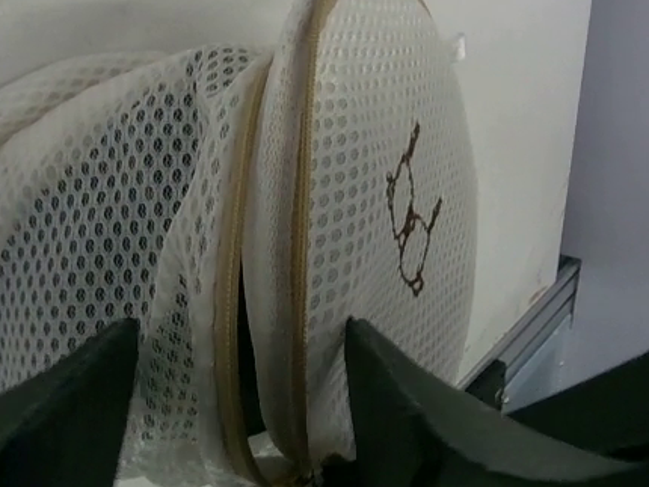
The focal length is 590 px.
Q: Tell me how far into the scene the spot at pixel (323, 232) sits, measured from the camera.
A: 5.1 in.
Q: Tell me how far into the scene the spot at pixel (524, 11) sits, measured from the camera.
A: 17.5 in.
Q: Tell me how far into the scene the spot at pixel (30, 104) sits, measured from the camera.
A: 6.9 in.
